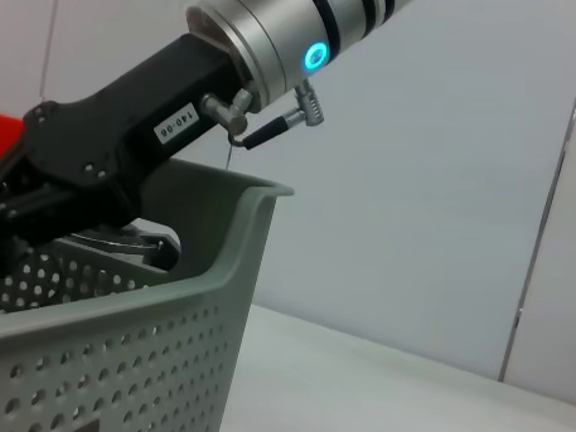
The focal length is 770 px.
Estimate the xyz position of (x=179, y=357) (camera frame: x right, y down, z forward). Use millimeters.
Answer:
(-42, 54, 293)

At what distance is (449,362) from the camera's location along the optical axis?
2.843ft

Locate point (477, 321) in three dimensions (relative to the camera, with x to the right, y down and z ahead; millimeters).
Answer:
(209, 118, 854)

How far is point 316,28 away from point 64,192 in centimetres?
14.6

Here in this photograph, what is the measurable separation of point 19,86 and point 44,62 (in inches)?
1.24

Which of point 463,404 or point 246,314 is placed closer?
point 246,314

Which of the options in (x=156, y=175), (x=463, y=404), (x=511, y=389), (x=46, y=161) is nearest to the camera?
(x=46, y=161)

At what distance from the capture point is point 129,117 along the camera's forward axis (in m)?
0.364

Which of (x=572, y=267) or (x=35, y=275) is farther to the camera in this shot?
(x=572, y=267)

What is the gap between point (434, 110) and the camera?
86.9cm

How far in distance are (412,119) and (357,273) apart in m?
0.190

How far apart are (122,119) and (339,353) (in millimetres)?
502

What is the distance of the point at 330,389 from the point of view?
0.684m

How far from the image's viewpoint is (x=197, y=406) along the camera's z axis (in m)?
0.327

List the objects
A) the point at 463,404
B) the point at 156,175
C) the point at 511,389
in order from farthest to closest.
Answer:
the point at 511,389 > the point at 463,404 > the point at 156,175

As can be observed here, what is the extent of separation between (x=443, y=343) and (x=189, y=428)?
588 mm

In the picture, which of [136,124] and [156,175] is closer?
[136,124]

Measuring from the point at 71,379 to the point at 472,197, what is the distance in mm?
684

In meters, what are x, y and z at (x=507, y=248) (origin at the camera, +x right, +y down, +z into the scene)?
(0.237, 0.036, 0.840)

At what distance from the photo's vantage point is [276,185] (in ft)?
1.198

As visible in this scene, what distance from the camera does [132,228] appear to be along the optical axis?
58.9cm

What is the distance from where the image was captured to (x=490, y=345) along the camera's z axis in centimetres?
84.8

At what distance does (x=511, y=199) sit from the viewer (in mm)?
838
